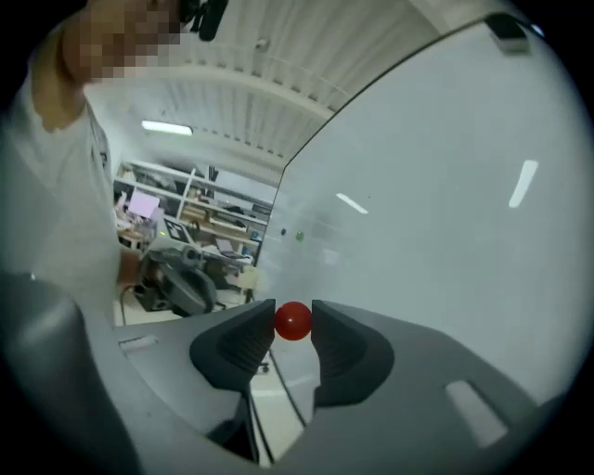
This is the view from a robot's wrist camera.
From the viewpoint of this photo, the red magnet seen at (293, 321) is 0.104 m away.
The range from the camera to the spot at pixel (262, 150) is 2.616 m.
The z-distance from the camera to the spot at pixel (284, 188) is 0.777 m.
Between the spot at pixel (284, 188) and the red magnet seen at (293, 321), the distance is 0.755 m.
Comparing the spot at pixel (326, 180) and the spot at pixel (177, 280), the smaller distance from the camera belongs to the spot at pixel (177, 280).
